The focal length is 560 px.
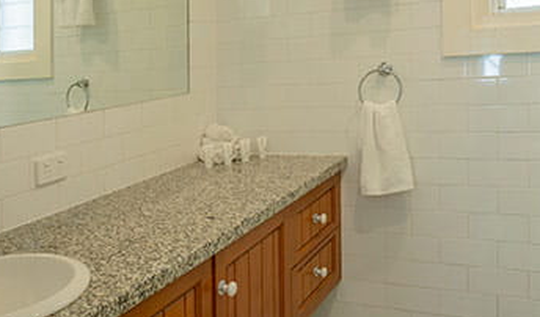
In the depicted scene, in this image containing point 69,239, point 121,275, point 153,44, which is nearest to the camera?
point 121,275

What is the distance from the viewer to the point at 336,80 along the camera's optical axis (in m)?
2.46

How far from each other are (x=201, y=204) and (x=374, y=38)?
3.59 ft

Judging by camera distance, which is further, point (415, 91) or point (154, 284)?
point (415, 91)

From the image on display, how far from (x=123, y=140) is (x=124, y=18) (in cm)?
46

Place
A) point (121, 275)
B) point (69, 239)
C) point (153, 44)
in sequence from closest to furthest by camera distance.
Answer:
point (121, 275)
point (69, 239)
point (153, 44)

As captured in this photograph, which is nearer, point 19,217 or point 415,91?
point 19,217

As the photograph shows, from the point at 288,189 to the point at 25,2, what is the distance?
101 centimetres

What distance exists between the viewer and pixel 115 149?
2.07 m

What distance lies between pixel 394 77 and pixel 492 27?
1.45ft

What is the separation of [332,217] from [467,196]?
577mm

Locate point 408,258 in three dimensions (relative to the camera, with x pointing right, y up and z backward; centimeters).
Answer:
(61, -43, -242)

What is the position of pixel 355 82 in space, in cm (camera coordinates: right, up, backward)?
(38, 34, -242)

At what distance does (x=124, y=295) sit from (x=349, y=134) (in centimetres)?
151

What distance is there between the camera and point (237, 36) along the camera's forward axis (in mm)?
2656

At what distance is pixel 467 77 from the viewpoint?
7.27 ft

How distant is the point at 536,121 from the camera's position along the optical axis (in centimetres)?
213

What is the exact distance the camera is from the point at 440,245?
7.73 feet

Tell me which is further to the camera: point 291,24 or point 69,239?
point 291,24

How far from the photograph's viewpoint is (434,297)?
2393 millimetres

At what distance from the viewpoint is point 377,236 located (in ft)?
8.12

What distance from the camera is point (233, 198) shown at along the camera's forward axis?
1.86 m

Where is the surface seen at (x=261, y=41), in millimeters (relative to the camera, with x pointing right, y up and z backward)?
(-35, 556, -2605)
